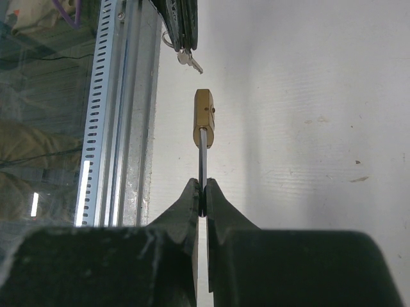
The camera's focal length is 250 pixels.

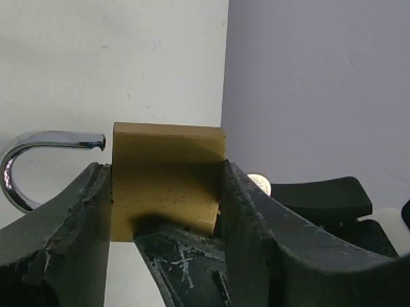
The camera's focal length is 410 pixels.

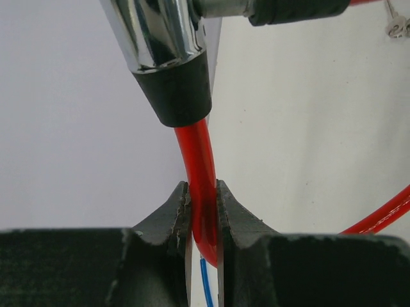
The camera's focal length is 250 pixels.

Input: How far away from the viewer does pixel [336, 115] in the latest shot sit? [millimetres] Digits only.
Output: 329
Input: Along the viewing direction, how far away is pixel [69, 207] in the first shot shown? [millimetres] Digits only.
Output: 367
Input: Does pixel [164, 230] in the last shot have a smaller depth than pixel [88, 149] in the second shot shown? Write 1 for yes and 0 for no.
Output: 1
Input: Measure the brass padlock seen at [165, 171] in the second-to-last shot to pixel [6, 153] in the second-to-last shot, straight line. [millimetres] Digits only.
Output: 170
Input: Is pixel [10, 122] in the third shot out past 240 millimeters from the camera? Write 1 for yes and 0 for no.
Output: 1
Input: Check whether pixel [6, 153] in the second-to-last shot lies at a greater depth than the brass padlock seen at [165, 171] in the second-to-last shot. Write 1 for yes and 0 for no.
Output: 1
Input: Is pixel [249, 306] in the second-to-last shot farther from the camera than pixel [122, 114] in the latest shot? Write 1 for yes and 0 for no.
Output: 0
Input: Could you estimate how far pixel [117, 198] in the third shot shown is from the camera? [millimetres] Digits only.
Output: 550
